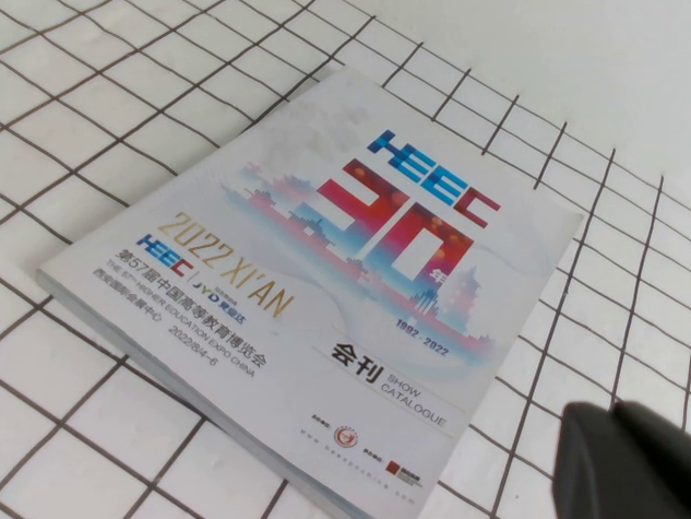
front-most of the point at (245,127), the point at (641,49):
The point at (245,127)
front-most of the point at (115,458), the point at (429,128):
The point at (115,458)
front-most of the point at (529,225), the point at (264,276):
The point at (264,276)
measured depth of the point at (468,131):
546 mm
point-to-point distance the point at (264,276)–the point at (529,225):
209 mm
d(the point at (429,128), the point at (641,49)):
189 mm
